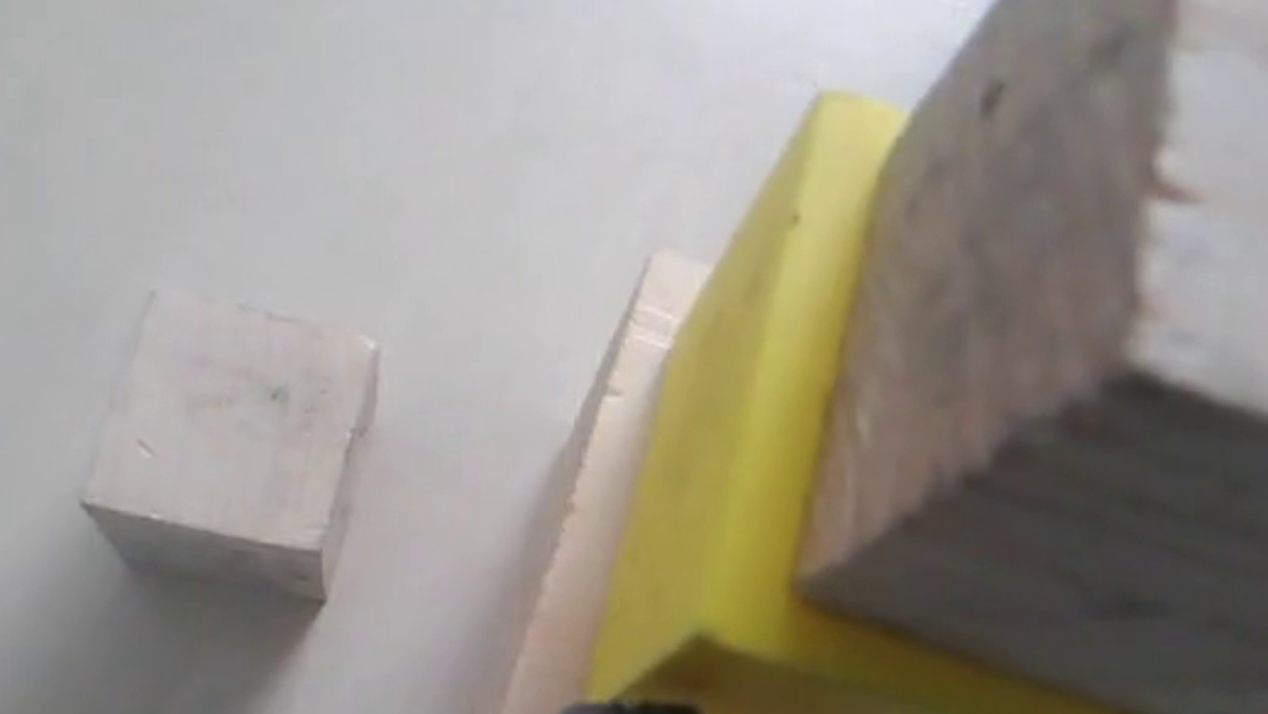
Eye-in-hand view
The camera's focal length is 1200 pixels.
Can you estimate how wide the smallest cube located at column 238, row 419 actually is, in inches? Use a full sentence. Edge to edge, the smallest cube located at column 238, row 419 spans 1.5 in.
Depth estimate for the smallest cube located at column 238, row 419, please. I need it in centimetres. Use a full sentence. The distance from the camera to the smallest cube located at column 238, row 419 is 20.0 cm.
